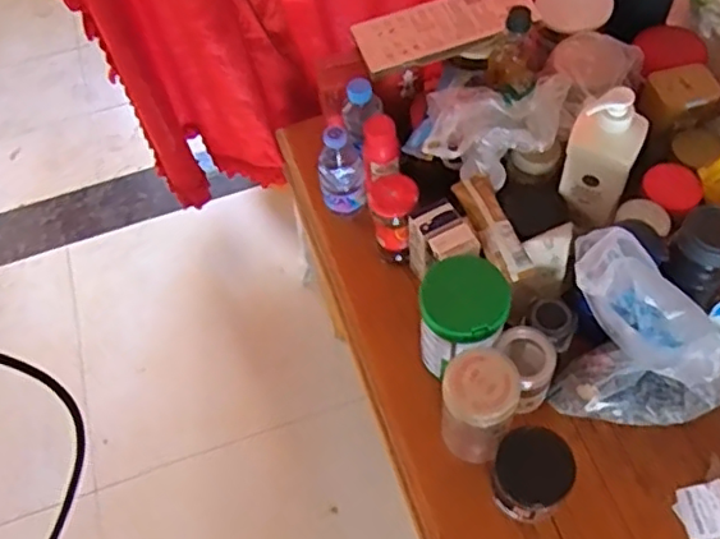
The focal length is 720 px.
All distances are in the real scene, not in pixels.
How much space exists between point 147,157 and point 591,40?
120.6 cm

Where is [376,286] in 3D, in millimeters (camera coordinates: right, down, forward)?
(24, 24, 1047)

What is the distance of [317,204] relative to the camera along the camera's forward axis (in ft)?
3.642

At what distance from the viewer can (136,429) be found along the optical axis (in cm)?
147.2

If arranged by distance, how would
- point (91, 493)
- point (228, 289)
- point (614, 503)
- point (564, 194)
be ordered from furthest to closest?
point (228, 289), point (91, 493), point (564, 194), point (614, 503)

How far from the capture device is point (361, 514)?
4.409 ft

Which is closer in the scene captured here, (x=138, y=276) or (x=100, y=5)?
(x=100, y=5)

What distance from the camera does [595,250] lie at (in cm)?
71.3

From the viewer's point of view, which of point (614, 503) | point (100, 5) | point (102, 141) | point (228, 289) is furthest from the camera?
point (102, 141)

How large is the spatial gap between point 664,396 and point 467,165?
365 mm

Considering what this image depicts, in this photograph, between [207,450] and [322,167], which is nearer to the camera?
[322,167]

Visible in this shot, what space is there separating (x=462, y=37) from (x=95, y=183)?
1.146m

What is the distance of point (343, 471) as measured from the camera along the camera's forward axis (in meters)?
1.380

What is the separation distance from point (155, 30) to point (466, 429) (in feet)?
2.957

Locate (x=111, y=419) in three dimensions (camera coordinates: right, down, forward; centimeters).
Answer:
(-50.6, 30.5, 148.5)

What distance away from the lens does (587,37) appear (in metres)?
0.946

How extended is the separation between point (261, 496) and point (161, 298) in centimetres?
53.5

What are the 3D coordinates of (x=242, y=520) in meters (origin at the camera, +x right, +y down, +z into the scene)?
(-0.219, 0.466, 1.363)

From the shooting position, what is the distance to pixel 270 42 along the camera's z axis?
1.330 m

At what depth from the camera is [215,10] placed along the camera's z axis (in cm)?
124.8

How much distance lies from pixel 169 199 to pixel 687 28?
1199 millimetres

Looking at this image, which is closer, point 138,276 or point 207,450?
point 207,450

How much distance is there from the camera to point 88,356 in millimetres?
1576
